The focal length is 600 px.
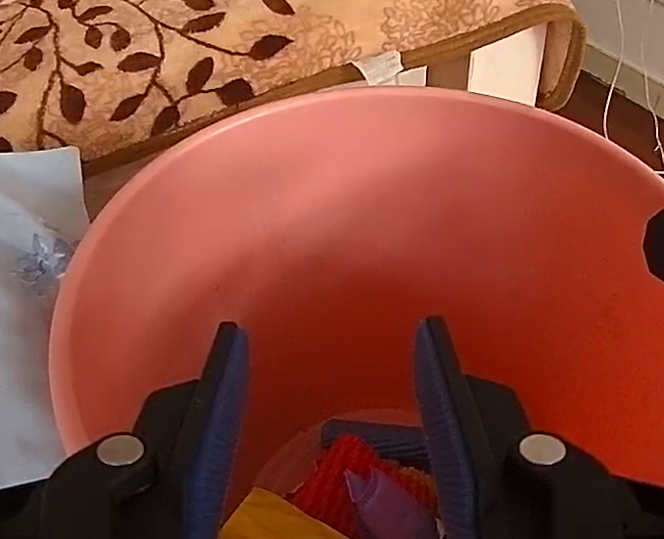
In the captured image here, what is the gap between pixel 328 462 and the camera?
0.268 m

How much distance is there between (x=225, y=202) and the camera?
244 mm

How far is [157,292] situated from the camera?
225mm

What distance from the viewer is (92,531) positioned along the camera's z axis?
0.219 feet

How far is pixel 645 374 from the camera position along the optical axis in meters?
0.216

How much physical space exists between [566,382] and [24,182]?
0.890 ft

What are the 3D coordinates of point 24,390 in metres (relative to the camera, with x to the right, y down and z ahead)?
(-0.104, 0.045, 0.185)

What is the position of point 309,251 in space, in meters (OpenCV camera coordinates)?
(-0.010, -0.008, 0.280)

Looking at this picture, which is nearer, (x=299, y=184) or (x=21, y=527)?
(x=21, y=527)

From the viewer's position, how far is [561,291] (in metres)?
0.259

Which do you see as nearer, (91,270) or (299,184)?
(91,270)

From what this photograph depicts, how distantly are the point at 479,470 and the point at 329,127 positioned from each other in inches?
7.78

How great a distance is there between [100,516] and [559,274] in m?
0.231

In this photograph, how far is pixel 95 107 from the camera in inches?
12.60

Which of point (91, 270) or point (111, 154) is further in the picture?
point (111, 154)

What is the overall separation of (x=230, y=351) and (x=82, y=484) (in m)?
0.043

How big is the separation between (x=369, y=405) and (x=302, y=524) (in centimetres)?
11.8

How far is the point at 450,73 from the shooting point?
0.461 m

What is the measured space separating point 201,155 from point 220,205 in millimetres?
24

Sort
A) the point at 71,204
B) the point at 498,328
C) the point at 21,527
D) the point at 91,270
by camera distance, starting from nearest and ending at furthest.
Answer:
the point at 21,527 < the point at 91,270 < the point at 71,204 < the point at 498,328

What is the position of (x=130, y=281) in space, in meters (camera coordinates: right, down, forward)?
(-0.072, 0.006, 0.210)

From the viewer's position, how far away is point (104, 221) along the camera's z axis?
197 mm

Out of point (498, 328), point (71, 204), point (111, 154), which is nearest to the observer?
point (71, 204)
